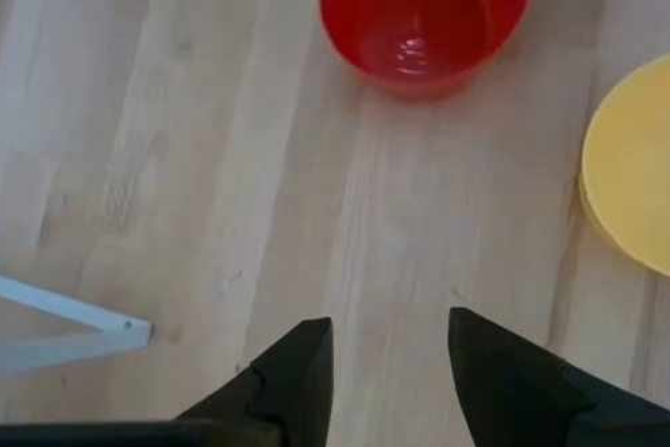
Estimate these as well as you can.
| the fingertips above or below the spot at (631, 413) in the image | Above. |
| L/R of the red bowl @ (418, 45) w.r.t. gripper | Right. |
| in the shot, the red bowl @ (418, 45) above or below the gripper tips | Above. |
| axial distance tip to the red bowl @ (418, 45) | 22.9 cm. |
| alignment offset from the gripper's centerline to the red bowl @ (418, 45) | 3.8 cm right, 8.3 cm up. |
